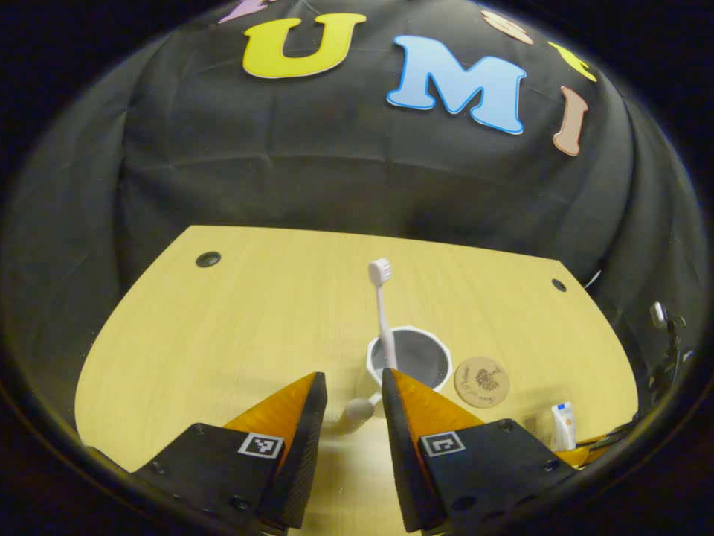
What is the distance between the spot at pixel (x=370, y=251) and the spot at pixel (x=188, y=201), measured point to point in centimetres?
57.4 cm
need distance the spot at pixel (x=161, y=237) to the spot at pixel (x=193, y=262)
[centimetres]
35.5 cm
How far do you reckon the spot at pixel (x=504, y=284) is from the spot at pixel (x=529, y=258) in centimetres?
26.0 cm
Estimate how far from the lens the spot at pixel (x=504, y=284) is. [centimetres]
51.6 cm
